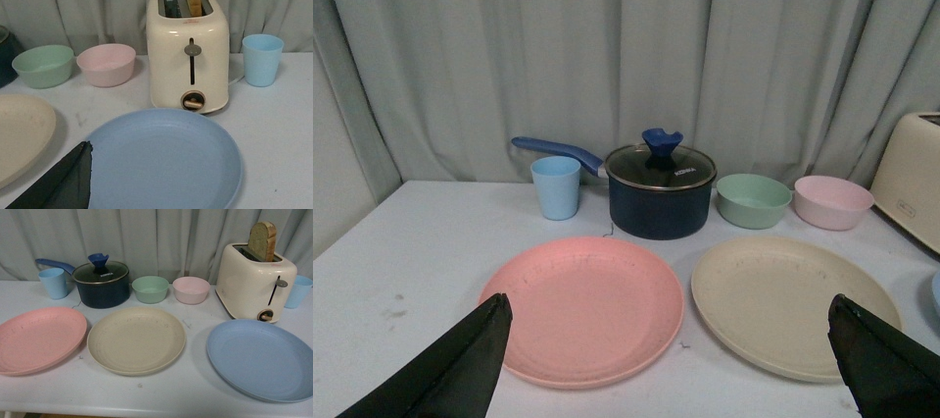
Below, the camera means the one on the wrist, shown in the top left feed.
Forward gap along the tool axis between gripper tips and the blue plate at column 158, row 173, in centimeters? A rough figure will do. 22 cm
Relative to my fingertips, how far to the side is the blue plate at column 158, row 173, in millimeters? left 39 mm
